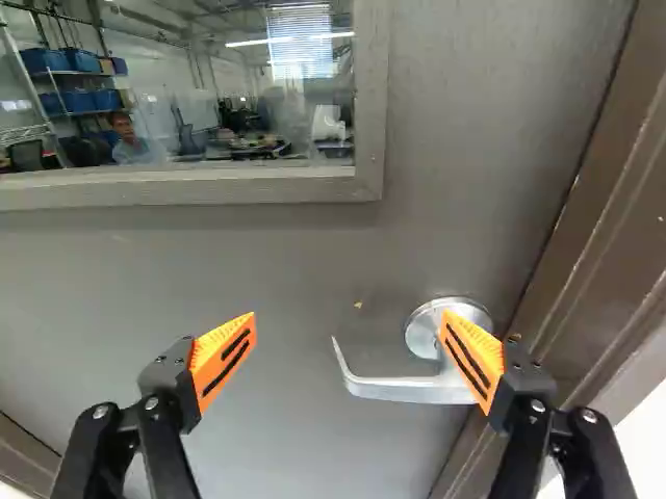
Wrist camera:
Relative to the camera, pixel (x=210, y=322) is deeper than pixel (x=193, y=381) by 169 mm.
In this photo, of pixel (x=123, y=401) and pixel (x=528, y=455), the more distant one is pixel (x=123, y=401).
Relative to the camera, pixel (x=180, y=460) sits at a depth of 85 mm.
